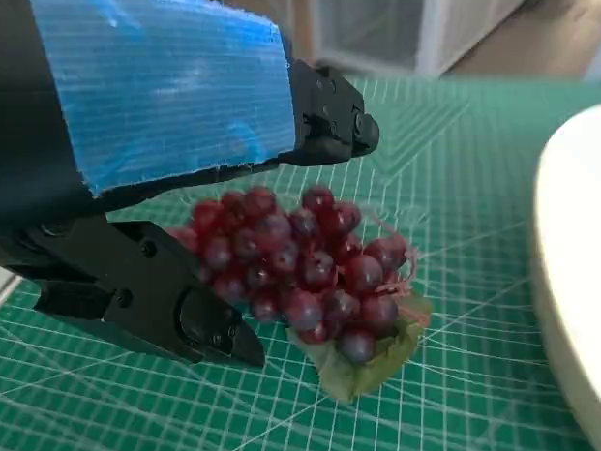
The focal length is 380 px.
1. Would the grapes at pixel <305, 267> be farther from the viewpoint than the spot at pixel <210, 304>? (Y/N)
Y
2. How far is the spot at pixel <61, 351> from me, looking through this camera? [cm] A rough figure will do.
20 centimeters
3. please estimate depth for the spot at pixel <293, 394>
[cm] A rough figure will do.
18 centimeters
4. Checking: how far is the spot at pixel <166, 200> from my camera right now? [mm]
281 millimeters
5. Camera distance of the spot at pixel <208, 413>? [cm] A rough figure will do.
18 centimeters
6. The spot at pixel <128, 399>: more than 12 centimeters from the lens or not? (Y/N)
Y
